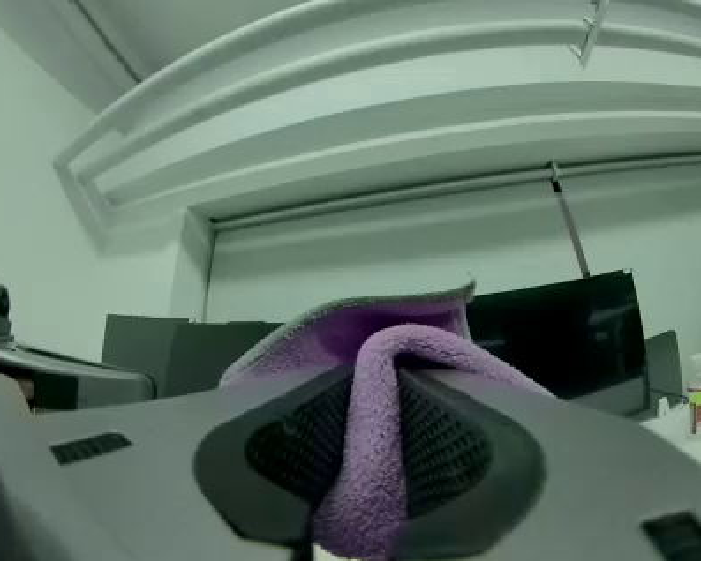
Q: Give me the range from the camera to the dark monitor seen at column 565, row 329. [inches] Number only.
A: 20.8
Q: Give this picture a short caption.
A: Purple cloth in a robot gripper
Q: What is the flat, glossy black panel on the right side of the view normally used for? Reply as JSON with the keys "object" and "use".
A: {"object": "monitor", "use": "displaying images, video or text from a computer"}
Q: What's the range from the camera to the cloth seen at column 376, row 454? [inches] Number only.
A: 4.1
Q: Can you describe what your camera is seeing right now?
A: A purple cloth is held between the dark, textured fingers of my gripper, with dark screens and a pale wall with curved molding behind it.
